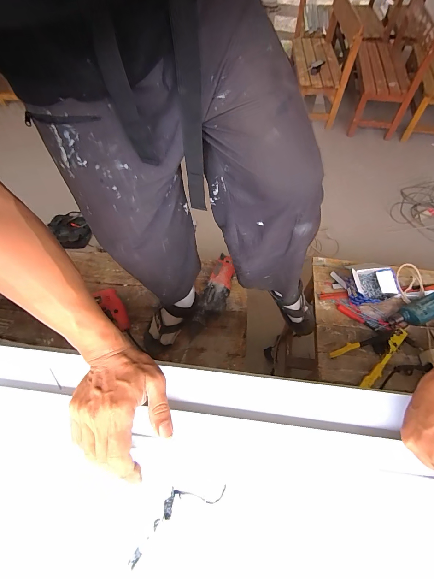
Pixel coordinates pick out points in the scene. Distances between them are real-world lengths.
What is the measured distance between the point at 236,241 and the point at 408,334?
67.0cm

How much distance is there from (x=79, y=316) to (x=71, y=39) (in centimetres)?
34.6

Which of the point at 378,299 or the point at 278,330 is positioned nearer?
the point at 378,299

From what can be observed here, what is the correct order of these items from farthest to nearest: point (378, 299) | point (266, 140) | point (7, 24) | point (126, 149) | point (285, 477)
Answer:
point (285, 477) > point (378, 299) > point (126, 149) > point (266, 140) > point (7, 24)

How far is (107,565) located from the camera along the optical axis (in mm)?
1286

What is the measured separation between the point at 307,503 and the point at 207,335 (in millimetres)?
1050

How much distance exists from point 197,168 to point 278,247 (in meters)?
0.205

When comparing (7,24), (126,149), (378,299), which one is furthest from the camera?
(378,299)

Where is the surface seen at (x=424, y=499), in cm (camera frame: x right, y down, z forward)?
(89.7, 91.0, 115.5)

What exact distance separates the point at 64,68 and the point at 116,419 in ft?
1.478

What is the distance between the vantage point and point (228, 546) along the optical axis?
122.4 cm

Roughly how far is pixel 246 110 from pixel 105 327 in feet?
1.093

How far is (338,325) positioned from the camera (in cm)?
90.7

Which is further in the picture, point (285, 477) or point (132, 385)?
point (285, 477)

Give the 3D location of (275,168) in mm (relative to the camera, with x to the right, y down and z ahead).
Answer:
(82, -168, 372)

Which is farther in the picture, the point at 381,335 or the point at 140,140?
the point at 381,335

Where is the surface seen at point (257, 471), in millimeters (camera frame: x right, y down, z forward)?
(211, 953, 1396)

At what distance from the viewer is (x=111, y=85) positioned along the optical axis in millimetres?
350

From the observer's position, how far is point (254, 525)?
127.0 centimetres

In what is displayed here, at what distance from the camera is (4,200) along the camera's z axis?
10.93 inches

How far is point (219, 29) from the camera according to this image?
0.327m

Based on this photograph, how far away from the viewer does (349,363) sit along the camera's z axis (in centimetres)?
83.7

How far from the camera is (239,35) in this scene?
323mm
